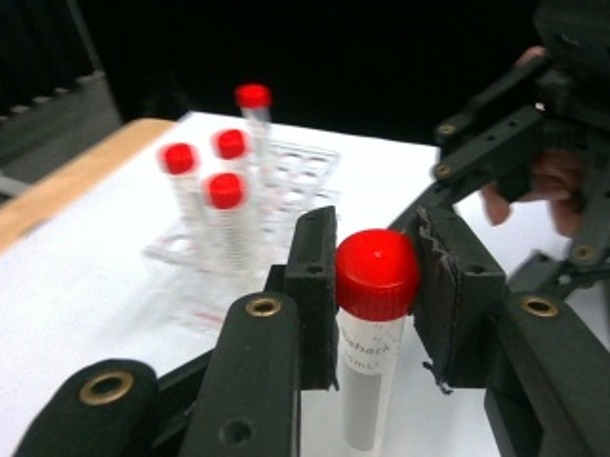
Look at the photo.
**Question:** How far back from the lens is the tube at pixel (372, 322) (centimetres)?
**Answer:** The camera is 9.2 centimetres from the tube at pixel (372, 322).

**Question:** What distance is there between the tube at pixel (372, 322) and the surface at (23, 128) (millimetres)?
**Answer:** I'd say 2372 millimetres.

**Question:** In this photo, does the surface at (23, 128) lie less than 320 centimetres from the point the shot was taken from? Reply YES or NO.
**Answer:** YES

